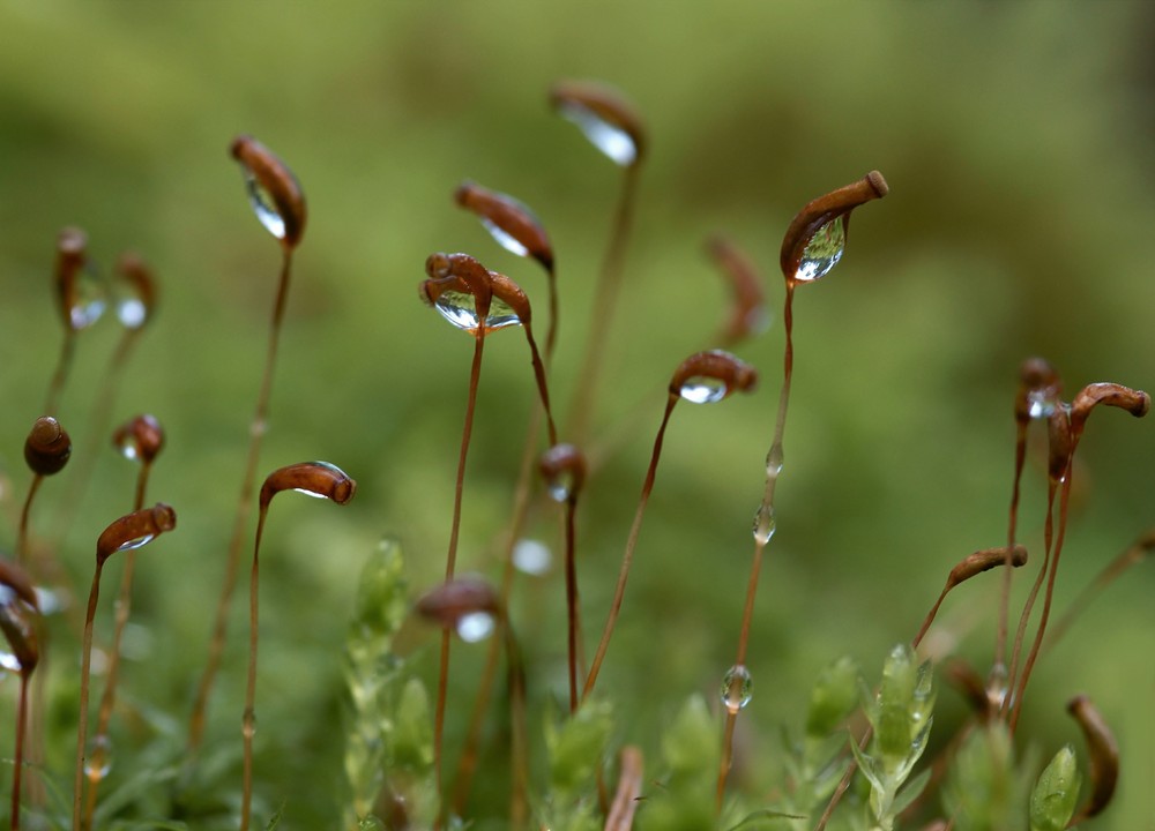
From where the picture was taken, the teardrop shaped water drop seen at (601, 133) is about 4.4 centimeters away.
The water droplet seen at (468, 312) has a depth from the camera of 3.5 centimeters.
